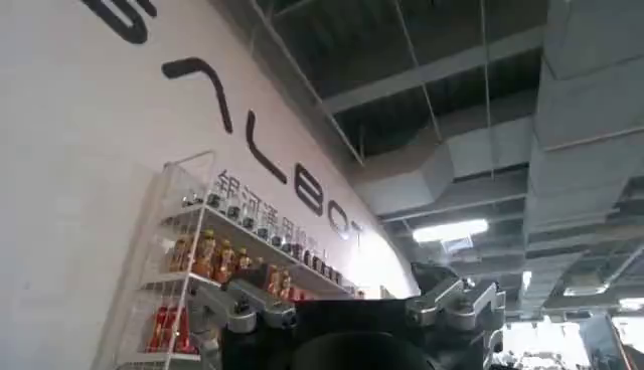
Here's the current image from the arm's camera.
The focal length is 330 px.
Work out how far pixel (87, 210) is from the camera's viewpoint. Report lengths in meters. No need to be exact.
1.3 meters
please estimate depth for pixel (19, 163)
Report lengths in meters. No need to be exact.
1.1 meters
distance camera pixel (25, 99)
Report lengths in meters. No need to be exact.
1.2 meters
